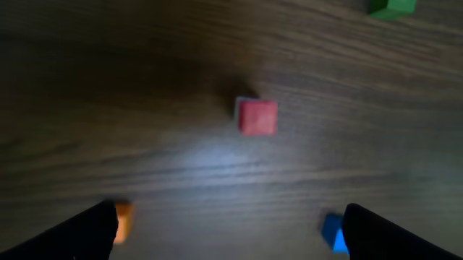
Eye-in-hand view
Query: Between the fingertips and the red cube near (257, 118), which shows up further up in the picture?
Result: the red cube near (257, 118)
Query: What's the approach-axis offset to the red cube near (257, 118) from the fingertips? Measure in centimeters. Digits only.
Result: 9.2
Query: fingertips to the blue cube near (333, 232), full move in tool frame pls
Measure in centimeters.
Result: 10.7 right, 13.5 down and 11.0 forward
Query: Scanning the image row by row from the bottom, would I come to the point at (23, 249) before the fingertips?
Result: yes
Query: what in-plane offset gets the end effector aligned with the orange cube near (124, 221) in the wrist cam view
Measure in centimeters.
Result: 10.1 left and 9.8 down
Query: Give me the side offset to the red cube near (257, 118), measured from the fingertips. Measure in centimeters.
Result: 1.7 right
